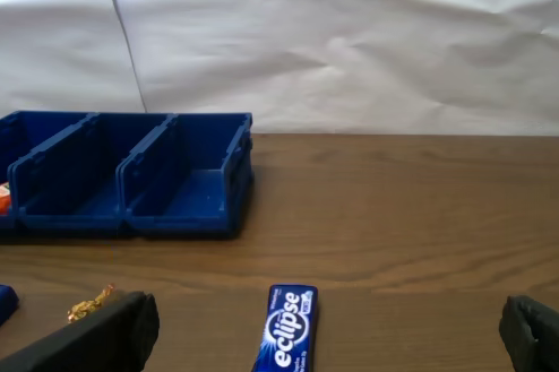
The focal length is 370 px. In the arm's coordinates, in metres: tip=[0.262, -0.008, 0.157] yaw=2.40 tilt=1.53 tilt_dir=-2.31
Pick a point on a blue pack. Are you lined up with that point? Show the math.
Blue pack: pixel (284, 336)
Where the gripper would land, going straight down: below the image
Error right in the image ~ -0.034 m
Error up in the image ~ 0.092 m
Image right, in the arm's axes = (cos(yaw), sin(yaw)) = (cos(2.40), sin(2.40)) = (-0.737, 0.675)
Image up, in the arm's axes = (-sin(yaw), cos(yaw)) = (-0.675, -0.737)
Move = error right * image right + error up * image up = -0.034 * (-0.737, 0.675) + 0.092 * (-0.675, -0.737) = (-0.037, -0.091) m
New position = tip + move = (0.262, -0.008) + (-0.037, -0.091) = (0.225, -0.099) m
Length of the move = sqrt((-0.037)**2 + (-0.091)**2) = 0.098 m
Lined up (within 0.02 m)? 0.098 >= 0.02, so no
